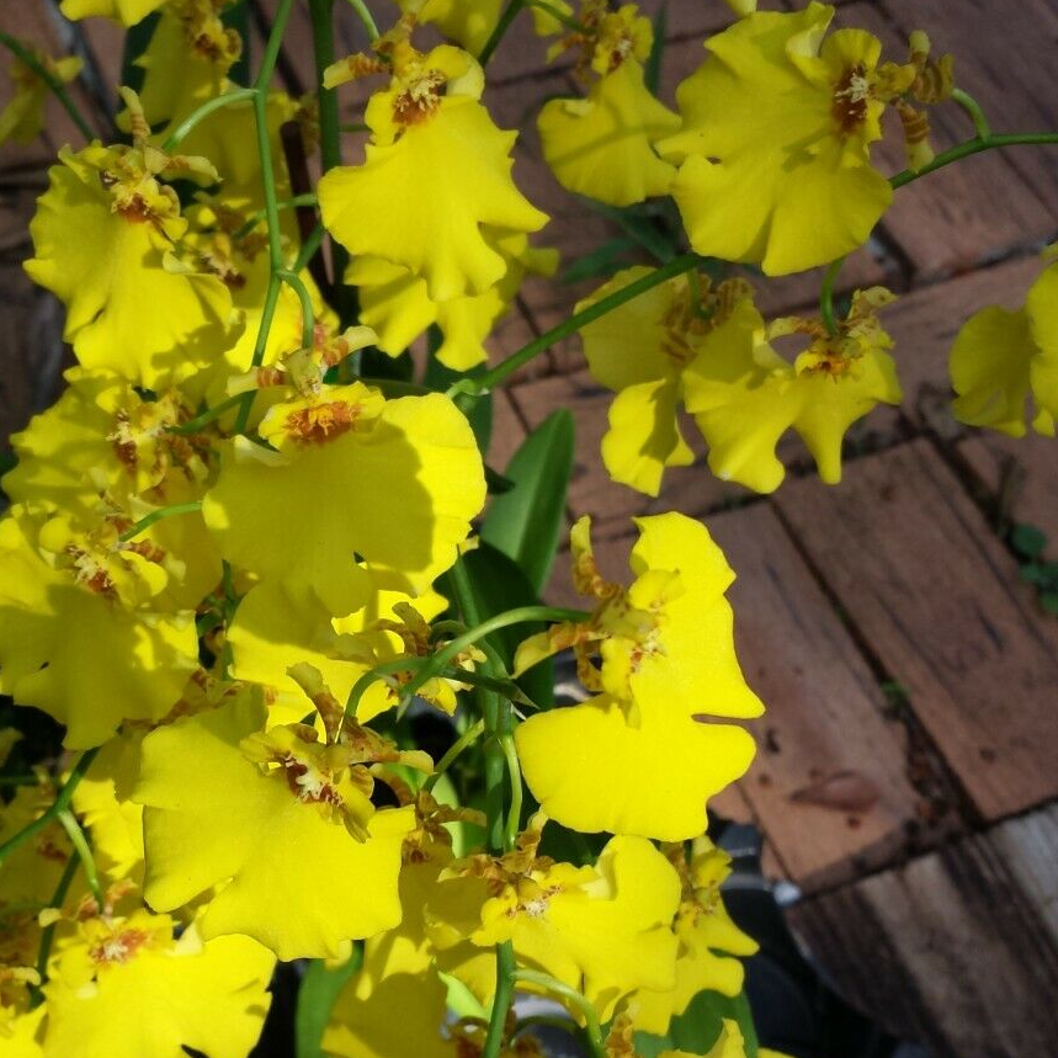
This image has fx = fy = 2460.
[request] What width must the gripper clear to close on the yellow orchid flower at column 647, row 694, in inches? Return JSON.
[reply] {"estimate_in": 1.5}
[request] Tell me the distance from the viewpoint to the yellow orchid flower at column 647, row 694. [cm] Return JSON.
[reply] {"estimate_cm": 38.8}
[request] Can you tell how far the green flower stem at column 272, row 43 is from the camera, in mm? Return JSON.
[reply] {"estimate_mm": 391}
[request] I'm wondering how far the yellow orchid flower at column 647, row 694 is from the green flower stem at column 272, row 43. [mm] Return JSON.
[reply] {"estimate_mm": 119}
